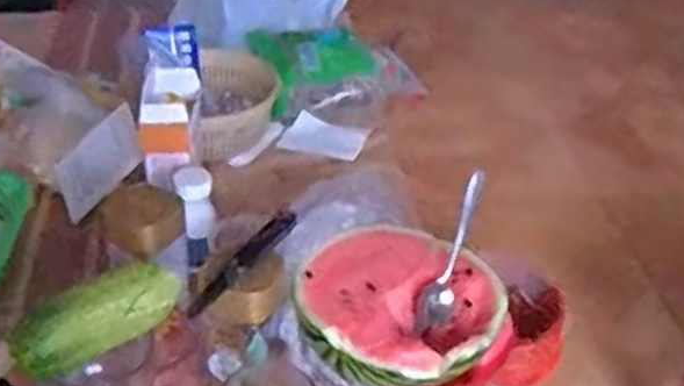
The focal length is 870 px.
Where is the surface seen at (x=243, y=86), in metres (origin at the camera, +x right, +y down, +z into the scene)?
(-0.137, -0.147, 1.212)

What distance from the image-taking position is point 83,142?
1030 millimetres

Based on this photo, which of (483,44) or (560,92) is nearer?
(560,92)

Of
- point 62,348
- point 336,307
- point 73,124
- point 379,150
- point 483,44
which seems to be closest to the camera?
point 62,348

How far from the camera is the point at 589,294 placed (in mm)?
1389

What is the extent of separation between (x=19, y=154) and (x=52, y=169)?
0.04 metres

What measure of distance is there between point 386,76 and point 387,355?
0.61 metres

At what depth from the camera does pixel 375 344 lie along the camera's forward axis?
0.71m

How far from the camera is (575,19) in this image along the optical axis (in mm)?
2506

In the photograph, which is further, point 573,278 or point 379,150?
point 573,278

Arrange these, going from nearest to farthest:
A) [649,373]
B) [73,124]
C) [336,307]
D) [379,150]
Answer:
[336,307]
[73,124]
[379,150]
[649,373]

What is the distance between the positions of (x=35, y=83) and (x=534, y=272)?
30.92 inches

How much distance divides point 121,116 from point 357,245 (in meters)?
0.37

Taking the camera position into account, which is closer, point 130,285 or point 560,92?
point 130,285

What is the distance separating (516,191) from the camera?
4.987ft

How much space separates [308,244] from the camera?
0.79m

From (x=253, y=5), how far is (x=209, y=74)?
187mm

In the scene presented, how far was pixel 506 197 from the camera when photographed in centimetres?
149.8

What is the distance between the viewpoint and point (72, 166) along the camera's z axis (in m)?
1.02

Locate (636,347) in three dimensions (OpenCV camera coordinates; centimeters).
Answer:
(44.7, 23.4, 134.2)

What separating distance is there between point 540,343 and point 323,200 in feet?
1.57

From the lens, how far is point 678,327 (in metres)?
1.40

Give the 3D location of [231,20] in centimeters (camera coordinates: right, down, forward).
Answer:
(-16.3, -25.4, 129.0)
